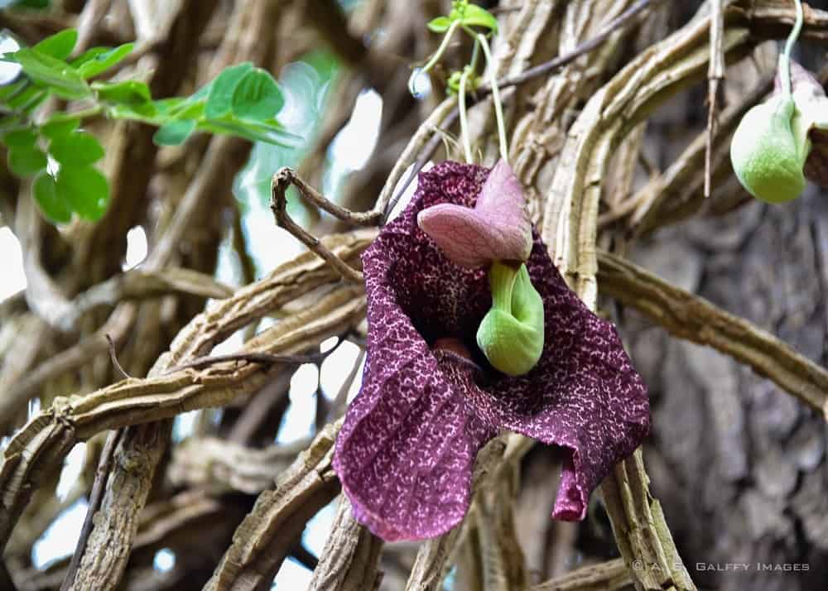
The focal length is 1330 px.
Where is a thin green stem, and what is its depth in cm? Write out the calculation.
Location: (495, 98)
Endpoints: (483, 35), (507, 162)
Apparent size = √((507 − 483)² + (162 − 35)²) = 129 px
Real size ≈ 4.4 cm
Distance = focal length × real size / apparent size = 1330 × 4.4 / 129 = 45.4 cm
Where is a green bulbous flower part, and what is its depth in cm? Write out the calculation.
Location: (512, 321)
Endpoints: (511, 265), (513, 375)
Apparent size = √((513 − 511)² + (375 − 265)²) = 110 px
Real size ≈ 3.1 cm
Distance = focal length × real size / apparent size = 1330 × 3.1 / 110 = 37.5 cm
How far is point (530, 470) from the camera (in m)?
0.651
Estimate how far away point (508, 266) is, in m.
0.375
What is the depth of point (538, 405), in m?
0.380
